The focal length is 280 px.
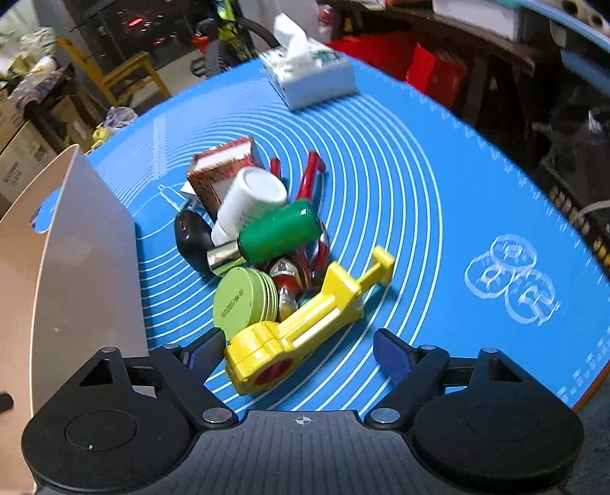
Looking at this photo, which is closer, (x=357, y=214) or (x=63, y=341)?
(x=63, y=341)

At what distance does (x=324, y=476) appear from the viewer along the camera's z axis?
41 mm

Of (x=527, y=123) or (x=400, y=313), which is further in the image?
(x=527, y=123)

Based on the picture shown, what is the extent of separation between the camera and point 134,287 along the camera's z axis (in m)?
0.21

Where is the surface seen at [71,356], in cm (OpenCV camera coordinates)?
(-11.9, 4.6, 10.5)

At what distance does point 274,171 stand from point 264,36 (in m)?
1.27

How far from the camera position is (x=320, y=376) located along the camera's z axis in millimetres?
169

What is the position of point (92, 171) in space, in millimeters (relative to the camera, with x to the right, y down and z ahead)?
(-193, -89, 198)

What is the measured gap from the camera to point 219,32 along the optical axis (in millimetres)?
690

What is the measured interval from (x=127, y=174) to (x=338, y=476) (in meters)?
0.44

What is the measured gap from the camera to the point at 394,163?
0.24 metres

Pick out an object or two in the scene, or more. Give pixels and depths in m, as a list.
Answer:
- white tube (248, 202): 0.176 m
- green cylinder (278, 232): 0.171 m
- tissue pack (309, 72): 0.274 m
- green round tin (244, 301): 0.164 m

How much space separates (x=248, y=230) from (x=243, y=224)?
0.01 meters

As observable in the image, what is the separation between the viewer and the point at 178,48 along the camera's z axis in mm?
2078

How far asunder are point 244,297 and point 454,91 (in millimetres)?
840

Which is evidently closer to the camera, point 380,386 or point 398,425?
point 398,425

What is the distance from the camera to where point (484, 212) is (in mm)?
197

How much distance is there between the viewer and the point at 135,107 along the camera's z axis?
5.635 ft
